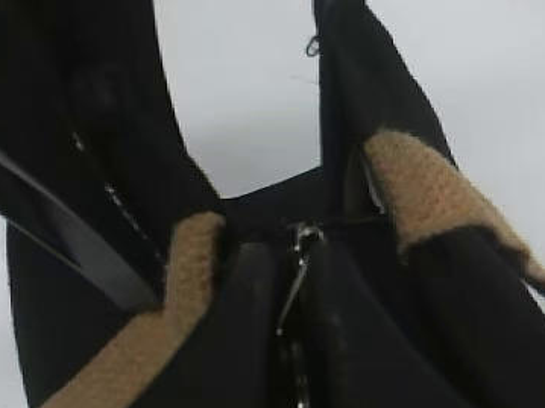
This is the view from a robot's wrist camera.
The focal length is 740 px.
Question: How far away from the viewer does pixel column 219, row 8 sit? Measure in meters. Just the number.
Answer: 0.327

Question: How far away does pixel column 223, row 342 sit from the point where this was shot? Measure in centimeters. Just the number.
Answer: 9.0

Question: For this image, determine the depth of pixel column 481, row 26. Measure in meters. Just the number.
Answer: 0.330

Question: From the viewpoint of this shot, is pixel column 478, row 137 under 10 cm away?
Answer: No.

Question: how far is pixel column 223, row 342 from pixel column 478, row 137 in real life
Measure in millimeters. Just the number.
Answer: 236

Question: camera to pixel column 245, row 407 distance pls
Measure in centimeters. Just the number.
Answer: 7.7

